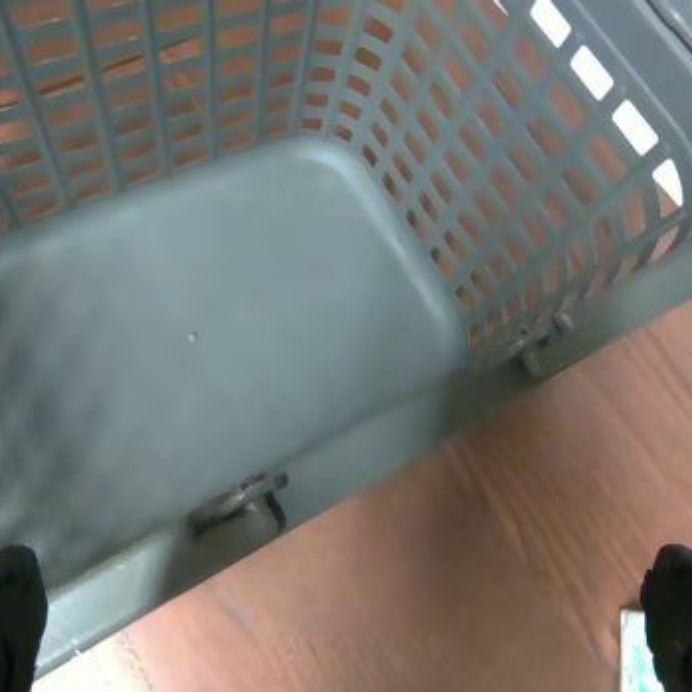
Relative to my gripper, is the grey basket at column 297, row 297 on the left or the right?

Left for the grey basket at column 297, row 297.

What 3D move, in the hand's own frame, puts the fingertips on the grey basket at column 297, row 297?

You'd move 3.0 centimetres left, 9.6 centimetres down and 37.2 centimetres forward.

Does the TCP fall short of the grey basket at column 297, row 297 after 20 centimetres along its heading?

yes

